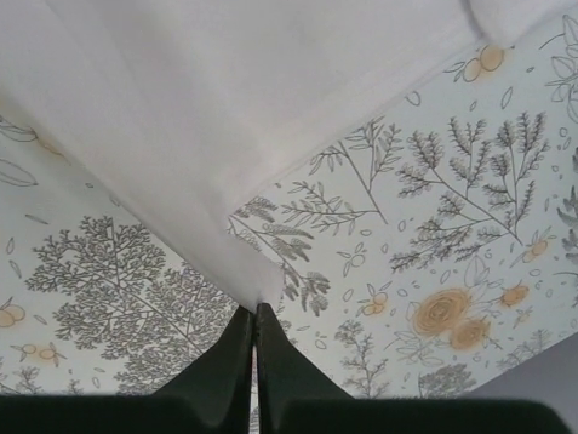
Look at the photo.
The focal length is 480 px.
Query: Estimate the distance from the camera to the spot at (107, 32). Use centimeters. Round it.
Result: 16
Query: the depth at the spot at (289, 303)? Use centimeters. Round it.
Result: 26
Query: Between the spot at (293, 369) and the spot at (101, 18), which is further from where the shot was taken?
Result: spot at (101, 18)
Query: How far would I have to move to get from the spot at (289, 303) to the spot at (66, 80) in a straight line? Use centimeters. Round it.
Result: 15
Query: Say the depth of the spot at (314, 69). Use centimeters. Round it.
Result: 19
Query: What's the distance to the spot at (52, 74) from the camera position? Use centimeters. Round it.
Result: 16
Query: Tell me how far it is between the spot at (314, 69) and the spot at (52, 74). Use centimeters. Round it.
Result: 10
